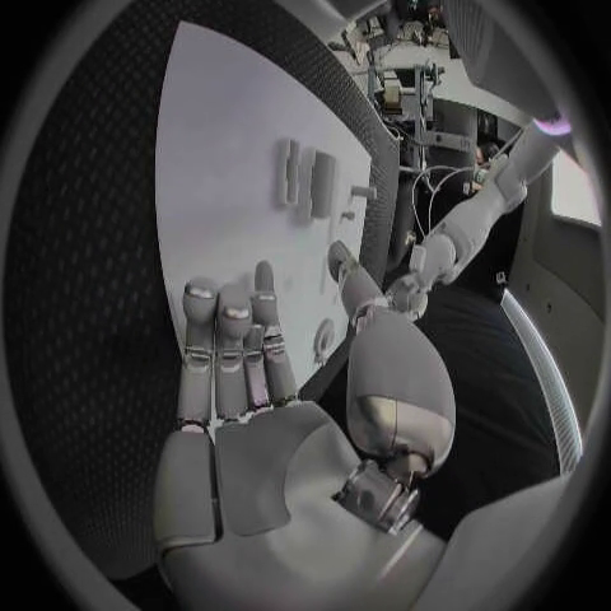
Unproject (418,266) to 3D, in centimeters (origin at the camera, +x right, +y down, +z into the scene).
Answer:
(26.2, -6.8, 32.7)

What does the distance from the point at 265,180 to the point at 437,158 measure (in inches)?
51.25

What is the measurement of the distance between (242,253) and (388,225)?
1.836 ft

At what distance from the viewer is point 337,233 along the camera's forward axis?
0.269 meters

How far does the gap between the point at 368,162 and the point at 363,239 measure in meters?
0.141

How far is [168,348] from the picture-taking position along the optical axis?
0.118 meters

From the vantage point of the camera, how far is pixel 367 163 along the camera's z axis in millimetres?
292

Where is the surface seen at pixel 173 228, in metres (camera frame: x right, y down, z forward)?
(-0.089, -0.043, 0.096)

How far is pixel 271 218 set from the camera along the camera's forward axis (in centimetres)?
16.4

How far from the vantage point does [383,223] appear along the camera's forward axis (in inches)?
18.81

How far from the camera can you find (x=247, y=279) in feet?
0.534

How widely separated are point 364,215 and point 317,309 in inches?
8.22

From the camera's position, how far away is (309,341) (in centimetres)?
29.5

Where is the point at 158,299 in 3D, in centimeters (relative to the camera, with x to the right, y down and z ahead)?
(-10.8, -0.3, 10.3)

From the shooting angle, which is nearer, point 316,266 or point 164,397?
point 164,397

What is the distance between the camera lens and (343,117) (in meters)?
0.204

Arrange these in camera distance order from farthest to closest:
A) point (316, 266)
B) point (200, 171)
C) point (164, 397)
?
point (316, 266) > point (164, 397) > point (200, 171)

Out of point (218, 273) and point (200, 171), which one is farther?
point (218, 273)

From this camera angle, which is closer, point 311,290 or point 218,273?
point 218,273

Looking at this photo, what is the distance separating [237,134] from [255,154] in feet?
0.074

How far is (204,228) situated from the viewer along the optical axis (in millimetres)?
115

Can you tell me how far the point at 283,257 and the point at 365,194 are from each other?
0.545 ft

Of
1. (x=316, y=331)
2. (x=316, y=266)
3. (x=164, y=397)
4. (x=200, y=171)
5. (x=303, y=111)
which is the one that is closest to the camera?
(x=200, y=171)
